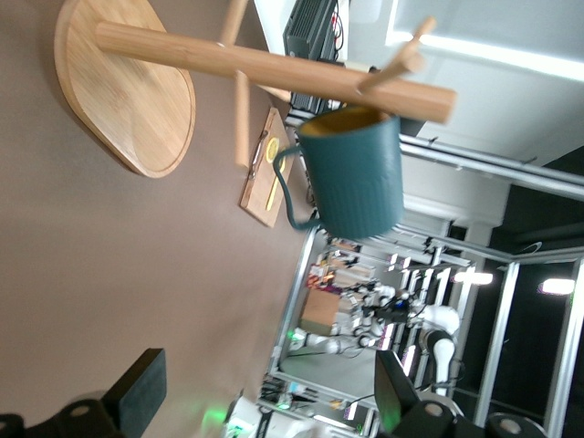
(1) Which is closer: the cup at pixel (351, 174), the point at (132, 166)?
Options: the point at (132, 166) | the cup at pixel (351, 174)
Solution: the cup at pixel (351, 174)
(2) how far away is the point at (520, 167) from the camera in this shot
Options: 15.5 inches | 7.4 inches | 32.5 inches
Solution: 32.5 inches
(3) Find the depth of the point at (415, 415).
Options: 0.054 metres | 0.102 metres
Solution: 0.102 metres
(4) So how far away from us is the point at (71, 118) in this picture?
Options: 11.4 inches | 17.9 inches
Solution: 11.4 inches
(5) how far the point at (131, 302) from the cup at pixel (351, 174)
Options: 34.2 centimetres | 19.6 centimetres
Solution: 34.2 centimetres
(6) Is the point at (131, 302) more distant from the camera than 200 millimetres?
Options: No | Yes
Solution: Yes
